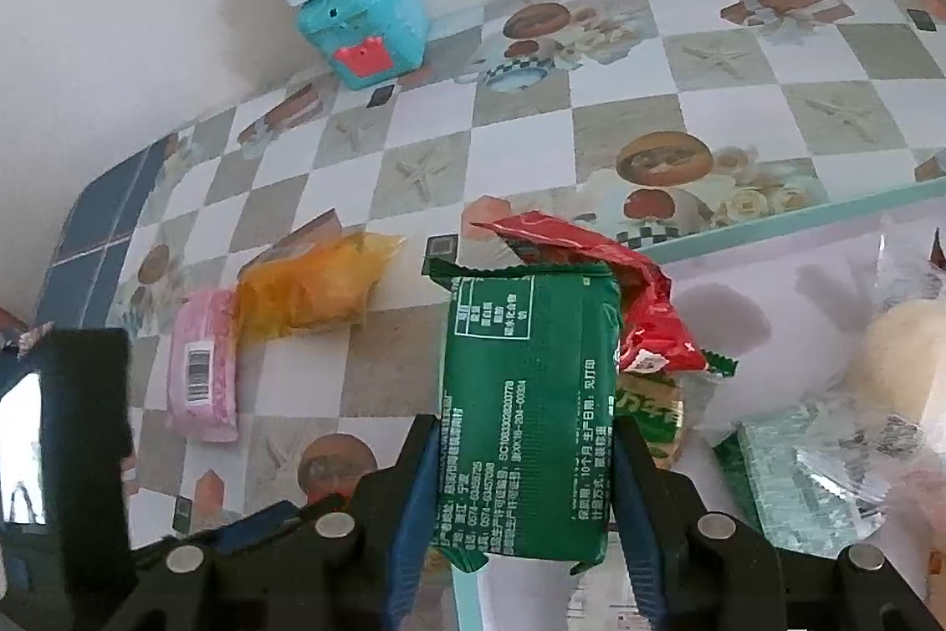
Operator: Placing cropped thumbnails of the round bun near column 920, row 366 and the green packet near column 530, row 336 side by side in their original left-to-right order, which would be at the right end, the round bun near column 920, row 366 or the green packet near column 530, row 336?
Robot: the round bun
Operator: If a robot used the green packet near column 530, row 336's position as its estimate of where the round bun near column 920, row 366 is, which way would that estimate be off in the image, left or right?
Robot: left
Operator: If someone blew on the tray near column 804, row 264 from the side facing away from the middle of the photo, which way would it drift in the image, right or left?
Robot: left
